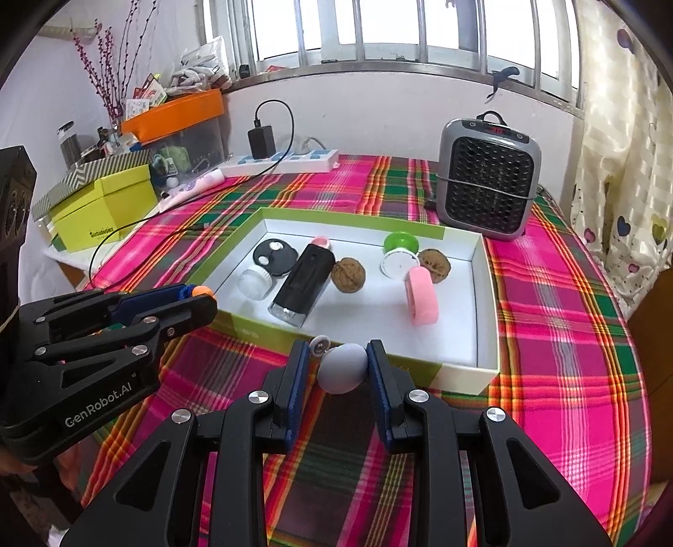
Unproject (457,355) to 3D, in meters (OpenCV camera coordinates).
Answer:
(0.089, 0.053, 0.169)

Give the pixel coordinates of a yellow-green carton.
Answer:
(105,206)

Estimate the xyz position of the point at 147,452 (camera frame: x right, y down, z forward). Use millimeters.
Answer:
(-52, 47, 46)

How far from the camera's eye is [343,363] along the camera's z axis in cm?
10.5

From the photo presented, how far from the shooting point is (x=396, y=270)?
8.65 inches

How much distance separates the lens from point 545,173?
436 mm

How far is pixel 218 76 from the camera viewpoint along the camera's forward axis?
17.27 inches

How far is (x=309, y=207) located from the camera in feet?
1.126

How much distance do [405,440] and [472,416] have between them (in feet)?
0.085

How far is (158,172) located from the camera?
1.703ft

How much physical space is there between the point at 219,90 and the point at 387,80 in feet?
1.342

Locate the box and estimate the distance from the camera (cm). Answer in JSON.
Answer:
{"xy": [353, 219], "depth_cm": 25.3}

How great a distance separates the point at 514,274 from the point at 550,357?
100mm

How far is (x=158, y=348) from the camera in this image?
3.58 inches

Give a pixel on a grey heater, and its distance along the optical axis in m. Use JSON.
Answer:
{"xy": [488, 185], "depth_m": 0.226}

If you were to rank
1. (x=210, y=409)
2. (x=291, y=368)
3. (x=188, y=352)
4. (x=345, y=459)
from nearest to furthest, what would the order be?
(x=291, y=368), (x=345, y=459), (x=210, y=409), (x=188, y=352)

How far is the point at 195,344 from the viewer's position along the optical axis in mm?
194

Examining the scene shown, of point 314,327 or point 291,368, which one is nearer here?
point 291,368

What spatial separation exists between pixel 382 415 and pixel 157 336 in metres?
0.099

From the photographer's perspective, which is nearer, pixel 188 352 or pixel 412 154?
pixel 188 352
